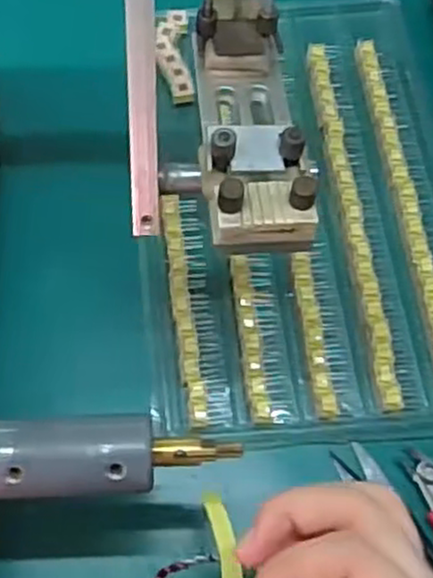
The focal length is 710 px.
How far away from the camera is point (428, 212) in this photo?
0.475 m

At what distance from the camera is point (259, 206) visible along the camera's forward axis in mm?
275

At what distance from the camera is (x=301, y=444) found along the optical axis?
420mm

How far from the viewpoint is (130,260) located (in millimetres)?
458

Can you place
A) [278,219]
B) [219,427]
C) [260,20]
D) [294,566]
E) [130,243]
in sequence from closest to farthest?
[294,566] < [278,219] < [260,20] < [219,427] < [130,243]

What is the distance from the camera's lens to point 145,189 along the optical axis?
31.7cm

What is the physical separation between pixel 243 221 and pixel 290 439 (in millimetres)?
186

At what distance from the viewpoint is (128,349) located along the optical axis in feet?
1.420

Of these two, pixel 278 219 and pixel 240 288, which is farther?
pixel 240 288

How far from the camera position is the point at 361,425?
0.424 m

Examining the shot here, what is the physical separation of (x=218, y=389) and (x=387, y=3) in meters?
0.316

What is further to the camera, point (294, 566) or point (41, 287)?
point (41, 287)

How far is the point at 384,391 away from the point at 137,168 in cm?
20.1

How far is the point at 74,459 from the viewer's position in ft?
0.955

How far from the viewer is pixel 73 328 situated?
0.432 m

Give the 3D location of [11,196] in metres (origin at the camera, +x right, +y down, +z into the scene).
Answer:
(-0.134, -0.060, 0.454)

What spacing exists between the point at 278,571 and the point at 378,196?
28.5 cm

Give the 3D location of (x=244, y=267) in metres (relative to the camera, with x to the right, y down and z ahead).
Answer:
(0.017, -0.014, 0.443)

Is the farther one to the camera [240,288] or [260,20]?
[240,288]

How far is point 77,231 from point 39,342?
0.260 ft

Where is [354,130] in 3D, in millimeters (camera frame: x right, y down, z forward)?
(95, -109, 489)

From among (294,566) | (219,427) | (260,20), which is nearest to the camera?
(294,566)

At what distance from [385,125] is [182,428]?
0.241 metres
